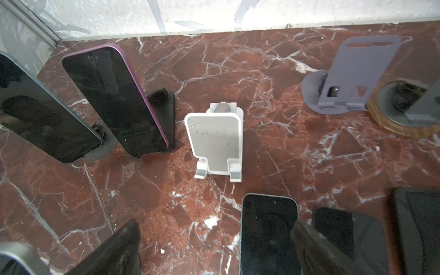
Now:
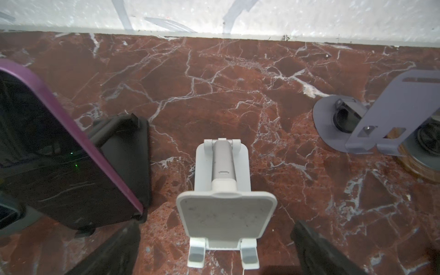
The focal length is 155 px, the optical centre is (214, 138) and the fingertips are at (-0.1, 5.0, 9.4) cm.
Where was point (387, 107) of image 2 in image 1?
[343, 69]
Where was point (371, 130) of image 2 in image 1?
[338, 90]
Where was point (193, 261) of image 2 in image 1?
[197, 175]
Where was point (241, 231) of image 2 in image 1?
[226, 150]
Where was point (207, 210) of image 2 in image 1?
[202, 127]
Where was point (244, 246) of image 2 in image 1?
[232, 170]
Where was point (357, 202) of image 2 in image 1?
[328, 151]
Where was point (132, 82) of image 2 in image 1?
[165, 69]
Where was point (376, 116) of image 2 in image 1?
[337, 77]
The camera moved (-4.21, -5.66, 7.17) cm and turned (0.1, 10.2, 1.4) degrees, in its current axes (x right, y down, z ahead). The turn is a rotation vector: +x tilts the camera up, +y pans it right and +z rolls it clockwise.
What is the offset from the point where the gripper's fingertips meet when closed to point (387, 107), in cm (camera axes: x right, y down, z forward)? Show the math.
In image 1: (343, 69)
Lens distortion: small
Without the rotation = (343, 69) rotated by (-0.1, -10.2, -1.4) degrees = (300, 75)
Shift in x = 300 − 387 = -87 px
Pixels from centre = 300 − 214 = 86 px
Depth = (focal length × move right − pixels from centre × move ahead) ÷ shift = (155 × (-4.21) − 86 × 7.17) ÷ (-87) = (-652.55 − 616.62) ÷ (-87) = -1269.17 ÷ (-87) = 14.6 cm
Right of the camera ≈ 16.4 cm
Down from the camera ≈ -2.8 cm
From the fingertips = (right, down, depth) − fingertips = (16.4, -2.8, 14.6) − (-0.1, 5.0, 9.4) = (16.5, -7.8, 5.2) cm
Is that point where the fingertips would close? no
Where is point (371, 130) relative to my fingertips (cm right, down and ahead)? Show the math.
In image 1: (338, 90)
Lens distortion: small
Without the rotation = (338, 90) rotated by (-0.1, -10.2, -1.4) degrees = (297, 93)
Shift in x = 297 − 371 = -74 px
Pixels from centre = 297 − 214 = 83 px
Depth = (focal length × move right − pixels from centre × move ahead) ÷ shift = (155 × (-4.21) − 83 × 7.17) ÷ (-74) = (-652.55 − 595.11) ÷ (-74) = -1247.66 ÷ (-74) = 16.9 cm
Right of the camera = (x − centre x) × depth ÷ focal length = (371 − 214) × 16.9 ÷ 155 = 17.1 cm
Down from the camera = (y − centre y) × depth ÷ focal length = (130 − 138) × 16.9 ÷ 155 = -0.9 cm
From the fingertips = (right, down, depth) − fingertips = (17.1, -0.9, 16.9) − (-0.1, 5.0, 9.4) = (17.2, -5.9, 7.5) cm
Is that point where the fingertips would close? no
